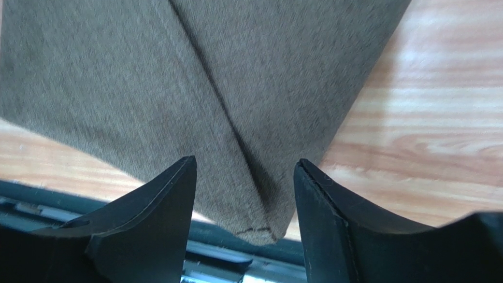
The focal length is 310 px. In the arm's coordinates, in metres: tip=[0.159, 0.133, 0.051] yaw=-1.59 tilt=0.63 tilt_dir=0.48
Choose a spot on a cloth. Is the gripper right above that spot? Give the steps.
Cloth: at (179, 55)
Where the gripper would land: (256, 147)
Offset right in the picture ≈ -0.050 m
Offset up in the picture ≈ 0.046 m
Picture right, in the arm's axes = (cos(yaw), sin(yaw)) = (cos(-1.59), sin(-1.59)) = (-0.019, -1.000)
Picture up, in the arm's axes = (-sin(yaw), cos(yaw)) = (1.000, -0.019)
Move = offset right * picture right + offset up * picture up = -0.050 * (-0.019, -1.000) + 0.046 * (1.000, -0.019) = (0.047, 0.049) m
Target = tip + move = (0.159, 0.133) + (0.047, 0.049) = (0.206, 0.182) m
Distance to move = sqrt(0.047^2 + 0.049^2) = 0.068 m
Lined up (within 0.02 m)? 0.068 >= 0.02, so no
